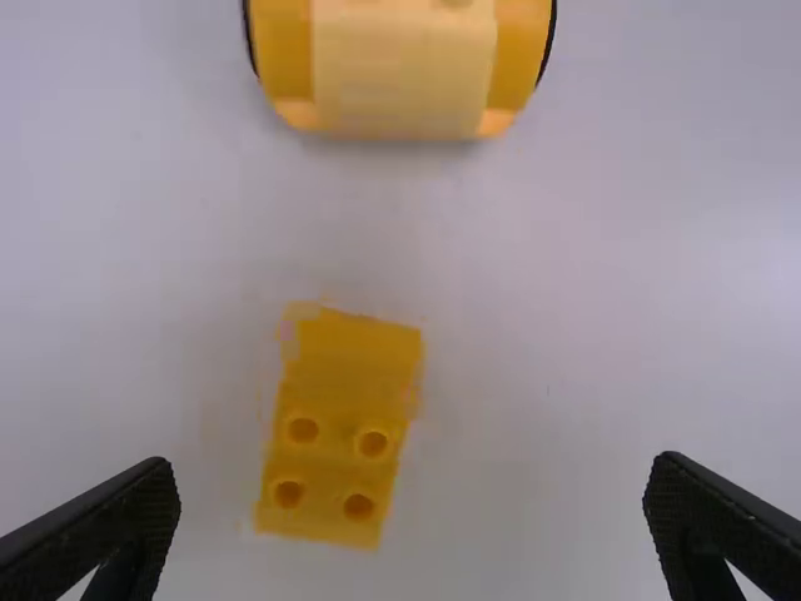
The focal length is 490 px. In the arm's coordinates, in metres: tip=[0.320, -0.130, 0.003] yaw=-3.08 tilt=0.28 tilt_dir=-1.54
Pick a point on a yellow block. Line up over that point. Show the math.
Yellow block: pixel (338, 425)
Going straight down, the gripper lands at: (412, 441)
Gap right in the image: about -0.017 m
Gap up in the image: about 0.005 m
Image right, in the arm's axes = (cos(yaw), sin(yaw)) = (cos(-3.08), sin(-3.08)) = (-0.998, -0.062)
Image up, in the arm's axes = (-sin(yaw), cos(yaw)) = (0.062, -0.998)
Move = gap right * image right + gap up * image up = -0.017 * (-0.998, -0.062) + 0.005 * (0.062, -0.998) = (0.017, -0.004) m
New position = tip + move = (0.320, -0.130) + (0.017, -0.004) = (0.337, -0.134) m
Length of the move = sqrt(0.017^2 + (-0.004)^2) = 0.017 m
Lined up before moving (within 0.02 m)? 0.017 < 0.02, so yes
